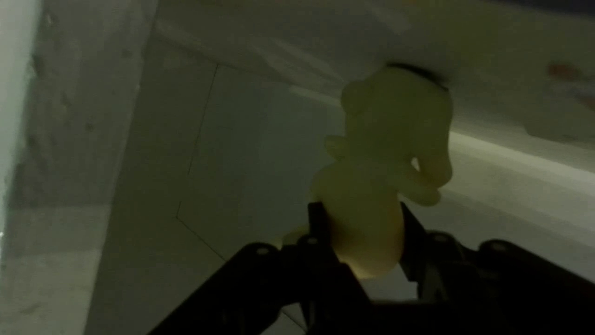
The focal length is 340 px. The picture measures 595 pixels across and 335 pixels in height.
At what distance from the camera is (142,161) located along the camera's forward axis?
2.080ft

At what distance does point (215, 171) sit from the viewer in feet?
2.030

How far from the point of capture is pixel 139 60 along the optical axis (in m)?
0.100

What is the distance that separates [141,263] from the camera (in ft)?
2.294

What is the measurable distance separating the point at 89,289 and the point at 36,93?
2.58 inches

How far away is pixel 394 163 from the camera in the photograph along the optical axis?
13.4 centimetres

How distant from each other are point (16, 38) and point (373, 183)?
0.390ft

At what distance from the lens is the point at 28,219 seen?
9.4 cm

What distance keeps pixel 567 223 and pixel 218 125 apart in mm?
513

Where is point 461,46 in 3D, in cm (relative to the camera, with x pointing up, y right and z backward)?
(3.0, 3.9, -8.2)

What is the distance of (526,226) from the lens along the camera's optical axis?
1.141ft

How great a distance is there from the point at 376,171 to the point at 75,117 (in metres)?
0.103

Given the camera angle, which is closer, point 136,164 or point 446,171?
point 446,171

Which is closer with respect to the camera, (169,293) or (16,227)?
(16,227)

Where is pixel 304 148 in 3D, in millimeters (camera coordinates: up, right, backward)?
(31, 7, -492)

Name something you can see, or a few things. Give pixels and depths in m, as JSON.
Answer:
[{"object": "scuffed pale post", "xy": [69, 139], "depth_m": 0.094}]

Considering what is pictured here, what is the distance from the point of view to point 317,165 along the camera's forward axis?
478mm

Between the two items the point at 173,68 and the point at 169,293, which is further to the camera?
the point at 169,293
